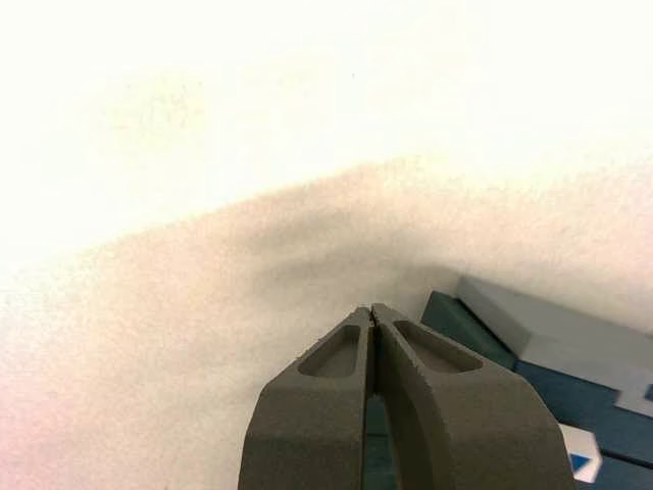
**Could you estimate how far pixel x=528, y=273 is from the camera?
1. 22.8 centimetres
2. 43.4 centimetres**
1. 22.8 centimetres

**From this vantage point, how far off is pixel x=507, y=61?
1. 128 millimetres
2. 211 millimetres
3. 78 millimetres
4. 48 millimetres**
2. 211 millimetres

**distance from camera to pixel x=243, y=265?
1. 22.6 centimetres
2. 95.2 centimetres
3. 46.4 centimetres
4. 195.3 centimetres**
1. 22.6 centimetres

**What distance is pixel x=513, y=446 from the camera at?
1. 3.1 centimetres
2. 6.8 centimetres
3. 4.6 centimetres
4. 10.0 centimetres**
2. 6.8 centimetres

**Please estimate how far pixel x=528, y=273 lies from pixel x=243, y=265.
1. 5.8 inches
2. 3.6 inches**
1. 5.8 inches

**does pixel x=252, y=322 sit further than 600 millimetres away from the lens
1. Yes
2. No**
2. No

